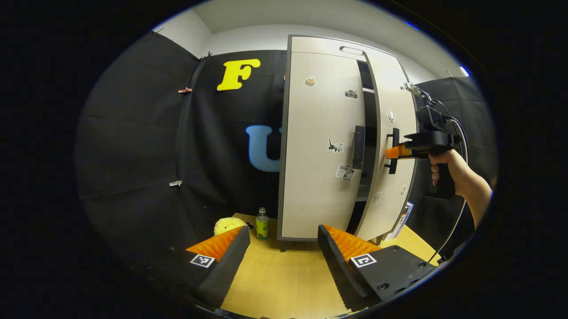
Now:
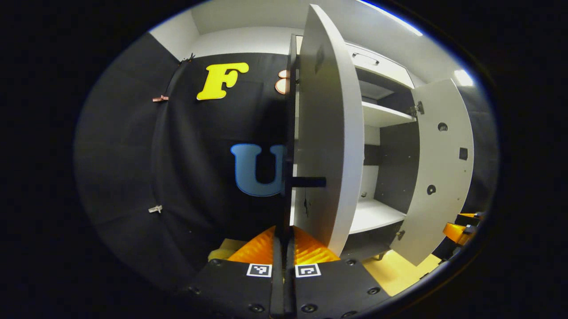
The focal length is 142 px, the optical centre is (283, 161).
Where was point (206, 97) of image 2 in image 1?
[225, 88]
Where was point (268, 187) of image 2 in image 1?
[277, 163]
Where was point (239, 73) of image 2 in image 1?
[252, 68]
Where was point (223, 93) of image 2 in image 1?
[240, 84]
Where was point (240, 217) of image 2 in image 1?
[251, 191]
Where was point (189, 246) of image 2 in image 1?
[202, 219]
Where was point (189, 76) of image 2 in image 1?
[209, 71]
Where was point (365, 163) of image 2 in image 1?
[367, 144]
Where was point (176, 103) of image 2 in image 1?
[199, 93]
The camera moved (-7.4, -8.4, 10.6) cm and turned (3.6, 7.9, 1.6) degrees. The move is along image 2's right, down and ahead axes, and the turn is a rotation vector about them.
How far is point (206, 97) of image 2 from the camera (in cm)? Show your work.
Match in image 1: (225, 88)
Lens distortion: too large to triangulate
Estimated depth ≈ 62.0 cm
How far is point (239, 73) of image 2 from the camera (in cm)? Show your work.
Match in image 1: (252, 68)
Lens distortion: too large to triangulate
Estimated depth ≈ 63.6 cm
